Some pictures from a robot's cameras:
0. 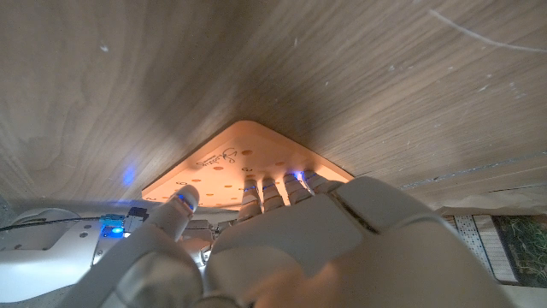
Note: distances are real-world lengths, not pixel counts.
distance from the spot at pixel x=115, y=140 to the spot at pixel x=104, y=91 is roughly 1.9 inches
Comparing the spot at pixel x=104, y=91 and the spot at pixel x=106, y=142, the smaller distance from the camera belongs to the spot at pixel x=104, y=91.
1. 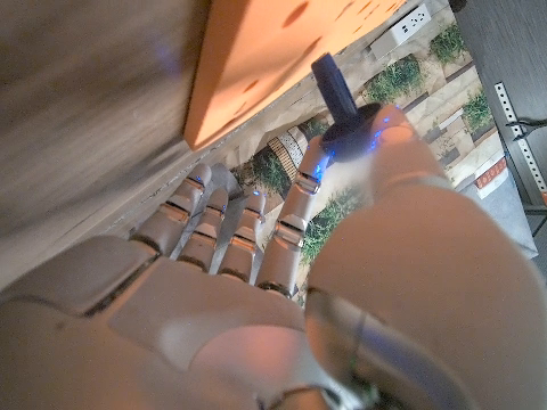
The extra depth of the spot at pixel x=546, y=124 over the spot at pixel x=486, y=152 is 35.2 inches.
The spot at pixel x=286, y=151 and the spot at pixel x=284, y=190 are 3.6 inches apart.
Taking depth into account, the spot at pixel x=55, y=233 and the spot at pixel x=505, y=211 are 48.6 inches apart.
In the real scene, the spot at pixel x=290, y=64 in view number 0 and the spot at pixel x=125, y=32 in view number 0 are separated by 2.8 inches, point to point.
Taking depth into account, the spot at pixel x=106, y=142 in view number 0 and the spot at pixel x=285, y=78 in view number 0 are 5.4 inches apart.
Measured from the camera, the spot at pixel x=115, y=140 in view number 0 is 5.5 inches away.
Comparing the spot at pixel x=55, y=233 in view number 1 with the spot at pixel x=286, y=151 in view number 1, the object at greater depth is the spot at pixel x=286, y=151 in view number 1.
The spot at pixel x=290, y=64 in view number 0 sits 3.7 inches from the camera.
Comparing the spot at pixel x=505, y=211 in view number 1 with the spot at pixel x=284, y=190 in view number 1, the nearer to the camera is the spot at pixel x=284, y=190 in view number 1.
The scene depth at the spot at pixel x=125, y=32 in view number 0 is 3.1 inches.
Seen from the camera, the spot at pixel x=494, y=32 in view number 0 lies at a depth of 3.5 inches.
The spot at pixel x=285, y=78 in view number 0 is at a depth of 4.0 inches.
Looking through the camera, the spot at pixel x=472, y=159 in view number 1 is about 34.7 inches away.
